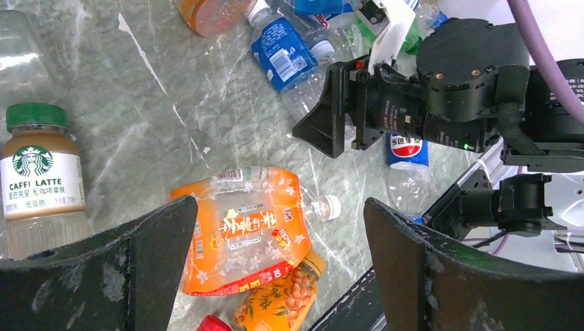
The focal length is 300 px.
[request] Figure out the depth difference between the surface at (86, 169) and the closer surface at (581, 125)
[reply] Estimated 3.3 inches.
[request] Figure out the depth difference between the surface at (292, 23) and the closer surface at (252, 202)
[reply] Estimated 3.3 inches.
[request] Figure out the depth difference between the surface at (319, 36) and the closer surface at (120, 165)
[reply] Estimated 3.7 inches.
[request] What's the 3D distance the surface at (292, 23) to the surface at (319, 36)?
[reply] My estimate is 1.6 inches.
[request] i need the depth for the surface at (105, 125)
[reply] The depth is 11.9 inches.
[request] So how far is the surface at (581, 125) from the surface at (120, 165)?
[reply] Somewhere around 15.3 inches.
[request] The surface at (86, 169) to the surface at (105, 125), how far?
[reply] About 1.9 inches, straight-line.
